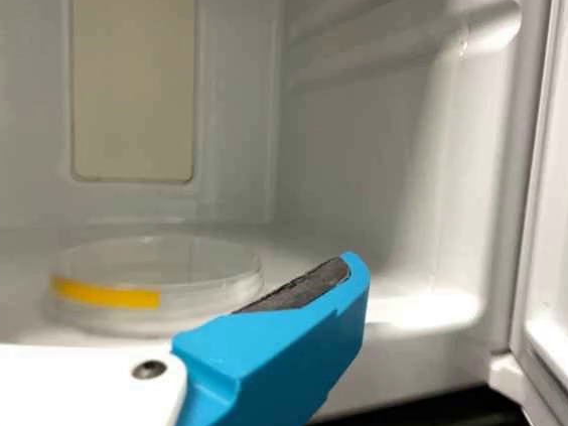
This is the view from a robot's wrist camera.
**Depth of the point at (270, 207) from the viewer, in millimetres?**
443

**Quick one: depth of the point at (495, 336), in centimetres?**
21.3

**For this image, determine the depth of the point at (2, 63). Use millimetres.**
341

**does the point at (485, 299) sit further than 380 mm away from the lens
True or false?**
false

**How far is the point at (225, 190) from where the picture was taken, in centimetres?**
42.6

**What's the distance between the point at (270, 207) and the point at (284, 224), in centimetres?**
2.8

